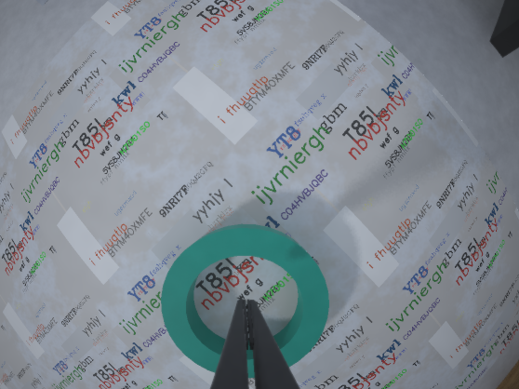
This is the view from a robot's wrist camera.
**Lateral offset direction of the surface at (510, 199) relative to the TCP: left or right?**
Right, I think.

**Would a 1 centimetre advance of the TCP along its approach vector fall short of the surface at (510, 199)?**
Yep.

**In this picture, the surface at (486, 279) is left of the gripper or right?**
Pretty sure it's right.

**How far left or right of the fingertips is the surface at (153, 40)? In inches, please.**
Roughly 2.9 inches to the left for the surface at (153, 40).

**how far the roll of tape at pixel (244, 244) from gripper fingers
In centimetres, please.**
That's about 3.7 centimetres.

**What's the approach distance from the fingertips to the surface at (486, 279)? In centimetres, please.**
Something like 2.1 centimetres.

